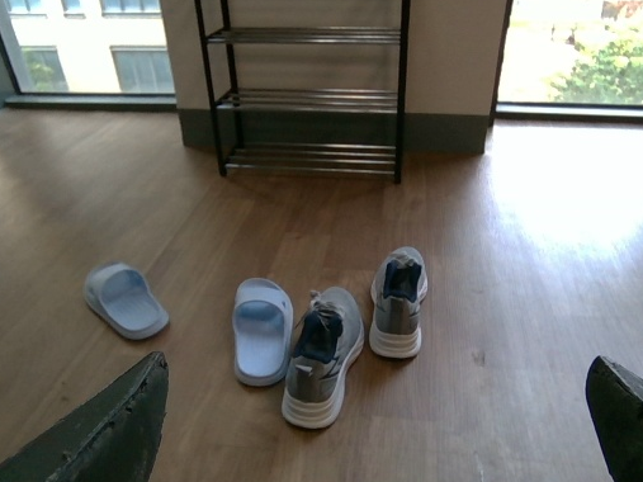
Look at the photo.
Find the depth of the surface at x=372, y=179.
approx. 4.8 feet
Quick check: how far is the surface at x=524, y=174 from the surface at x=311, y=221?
approx. 2.2 feet
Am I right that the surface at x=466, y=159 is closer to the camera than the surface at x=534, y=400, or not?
no
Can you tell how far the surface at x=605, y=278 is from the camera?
approx. 3.3 feet
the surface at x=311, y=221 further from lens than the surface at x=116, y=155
no
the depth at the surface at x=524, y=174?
approx. 4.8 feet
